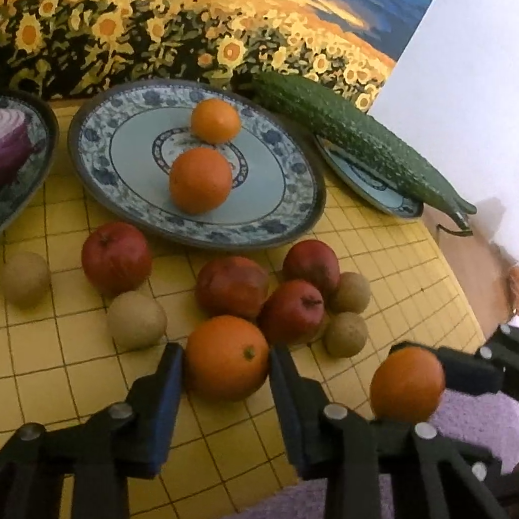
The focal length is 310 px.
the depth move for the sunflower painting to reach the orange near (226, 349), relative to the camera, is closer
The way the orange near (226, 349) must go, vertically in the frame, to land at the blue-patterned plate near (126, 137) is up.
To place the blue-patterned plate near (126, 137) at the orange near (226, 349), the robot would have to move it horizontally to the right in the image.
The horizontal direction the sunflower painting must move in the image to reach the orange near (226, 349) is right.
